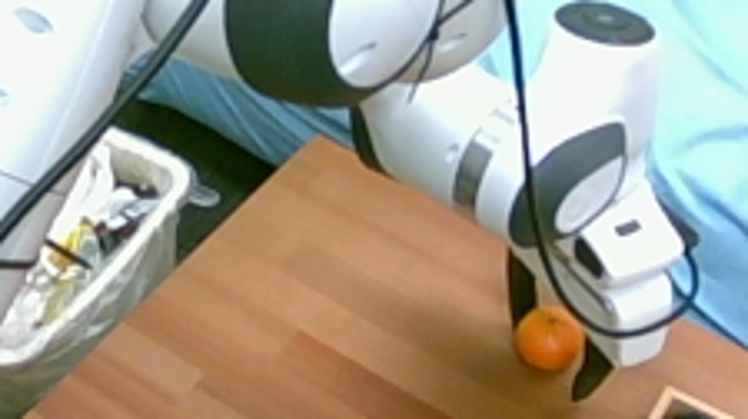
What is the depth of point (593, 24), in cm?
86.7
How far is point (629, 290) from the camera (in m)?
0.94
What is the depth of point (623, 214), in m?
0.94
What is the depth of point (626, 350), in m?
0.96
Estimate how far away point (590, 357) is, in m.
1.03
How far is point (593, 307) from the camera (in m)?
0.98
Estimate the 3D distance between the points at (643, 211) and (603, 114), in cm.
11.8
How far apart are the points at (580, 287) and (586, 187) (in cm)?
16.6
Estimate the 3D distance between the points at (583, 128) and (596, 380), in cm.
28.3
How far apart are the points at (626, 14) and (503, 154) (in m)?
0.14
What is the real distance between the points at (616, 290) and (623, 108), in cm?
13.9
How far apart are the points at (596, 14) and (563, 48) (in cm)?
3.6
